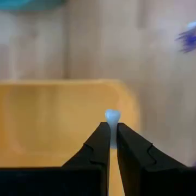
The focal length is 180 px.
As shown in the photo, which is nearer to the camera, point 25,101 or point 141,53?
point 141,53

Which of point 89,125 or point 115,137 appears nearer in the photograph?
point 115,137

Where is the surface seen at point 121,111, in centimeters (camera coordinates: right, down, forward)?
(3.2, 1.9, 24.8)

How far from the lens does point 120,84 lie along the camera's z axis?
243 mm

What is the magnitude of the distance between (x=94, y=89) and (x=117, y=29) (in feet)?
0.27

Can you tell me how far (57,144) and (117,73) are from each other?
140 millimetres

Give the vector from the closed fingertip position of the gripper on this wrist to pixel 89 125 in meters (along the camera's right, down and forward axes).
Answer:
(-0.022, 0.020, 0.149)

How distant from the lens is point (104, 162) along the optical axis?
0.198 ft

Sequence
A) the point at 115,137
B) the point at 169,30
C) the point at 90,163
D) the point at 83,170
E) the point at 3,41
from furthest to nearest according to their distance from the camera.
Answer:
the point at 3,41 → the point at 169,30 → the point at 115,137 → the point at 90,163 → the point at 83,170

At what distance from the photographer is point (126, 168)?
0.254 ft

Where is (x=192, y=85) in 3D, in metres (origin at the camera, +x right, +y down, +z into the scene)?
(0.126, -0.016, 0.234)

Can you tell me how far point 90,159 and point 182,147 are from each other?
9.35 inches

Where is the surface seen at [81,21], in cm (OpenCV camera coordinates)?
(-2.1, -10.0, 22.9)

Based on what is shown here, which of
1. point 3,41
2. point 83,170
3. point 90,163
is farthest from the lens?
point 3,41

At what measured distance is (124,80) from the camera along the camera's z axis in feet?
0.79

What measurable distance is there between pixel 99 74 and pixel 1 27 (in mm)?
150

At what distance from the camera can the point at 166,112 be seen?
9.72 inches

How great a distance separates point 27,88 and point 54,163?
0.12m

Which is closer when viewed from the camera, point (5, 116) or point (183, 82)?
point (183, 82)

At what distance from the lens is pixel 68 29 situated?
234mm

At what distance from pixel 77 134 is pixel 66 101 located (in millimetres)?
53

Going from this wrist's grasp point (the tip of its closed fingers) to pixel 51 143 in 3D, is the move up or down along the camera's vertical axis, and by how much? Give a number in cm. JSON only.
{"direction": "down", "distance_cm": 5.0}

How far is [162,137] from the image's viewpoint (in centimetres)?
25.6

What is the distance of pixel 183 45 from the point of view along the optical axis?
0.731ft

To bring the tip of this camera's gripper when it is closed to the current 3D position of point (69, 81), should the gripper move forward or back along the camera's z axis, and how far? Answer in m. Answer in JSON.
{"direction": "forward", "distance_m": 0.107}

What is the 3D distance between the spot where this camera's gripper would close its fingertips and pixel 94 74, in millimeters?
146

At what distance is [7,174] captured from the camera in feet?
0.11
